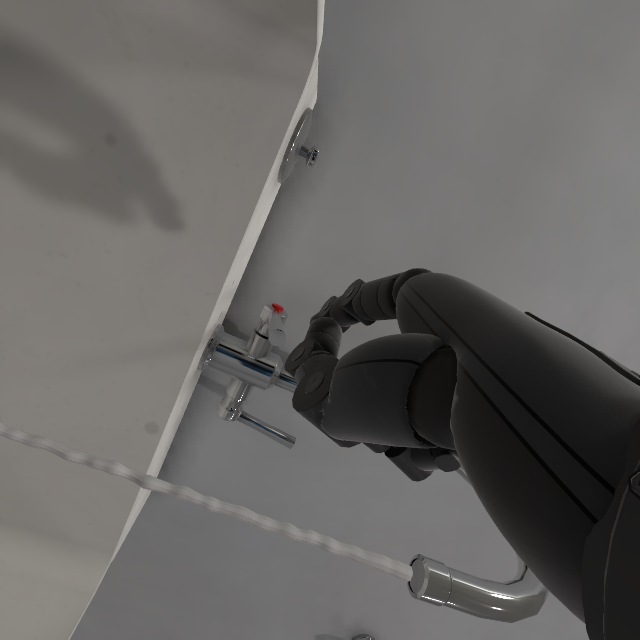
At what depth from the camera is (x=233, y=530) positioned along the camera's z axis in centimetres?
55.4

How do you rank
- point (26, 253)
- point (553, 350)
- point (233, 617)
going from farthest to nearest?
point (233, 617) → point (26, 253) → point (553, 350)

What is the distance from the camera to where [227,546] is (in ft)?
1.85

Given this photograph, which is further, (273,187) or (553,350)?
(273,187)

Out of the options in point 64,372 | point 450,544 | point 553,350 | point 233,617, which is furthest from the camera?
point 233,617

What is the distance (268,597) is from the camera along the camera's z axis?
60.2cm

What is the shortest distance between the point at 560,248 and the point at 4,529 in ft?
2.25

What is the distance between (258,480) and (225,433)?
9.1 cm

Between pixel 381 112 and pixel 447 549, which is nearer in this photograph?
pixel 381 112

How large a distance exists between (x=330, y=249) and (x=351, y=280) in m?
0.04

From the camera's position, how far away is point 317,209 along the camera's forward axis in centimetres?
40.7

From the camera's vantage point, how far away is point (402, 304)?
0.12 m

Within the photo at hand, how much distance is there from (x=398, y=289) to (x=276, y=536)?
21.95 inches

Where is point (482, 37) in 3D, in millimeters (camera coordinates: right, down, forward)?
(162, -282, 359)

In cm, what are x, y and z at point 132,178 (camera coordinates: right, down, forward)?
(-14.2, -10.7, 27.1)

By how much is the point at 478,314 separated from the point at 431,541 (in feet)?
2.01

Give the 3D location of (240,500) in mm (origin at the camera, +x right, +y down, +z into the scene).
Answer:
(-119, 269, 536)

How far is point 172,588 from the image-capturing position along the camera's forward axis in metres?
0.59

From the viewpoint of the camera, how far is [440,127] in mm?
383

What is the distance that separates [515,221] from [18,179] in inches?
18.65

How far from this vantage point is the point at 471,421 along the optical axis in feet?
0.23

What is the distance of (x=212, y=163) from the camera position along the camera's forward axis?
0.27 m

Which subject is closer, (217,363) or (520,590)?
(520,590)
